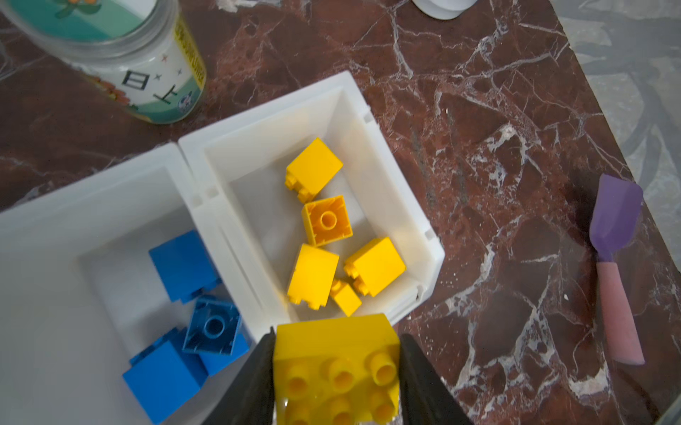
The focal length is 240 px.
Question: Turn the picture a quarter turn counterclockwise: would the yellow lego located at x=337, y=357 be below or above the blue brick located at x=181, y=259?
A) above
B) below
Answer: A

Question: If this photo were flipped left-to-right, would the blue brick located at x=181, y=259 be to the right or left of the yellow brick located at x=317, y=261?
A) right
B) left
Answer: A

Question: To make 'the blue brick located at x=181, y=259 is ___ the camera than the yellow lego located at x=337, y=357' false, which would you put in the blank, farther from or closer to?
A) farther from
B) closer to
Answer: B

Question: To make 'the yellow brick located at x=317, y=261 is ___ the camera than the yellow lego located at x=337, y=357' true, which would you put in the blank, farther from or closer to?
A) farther from
B) closer to
Answer: A

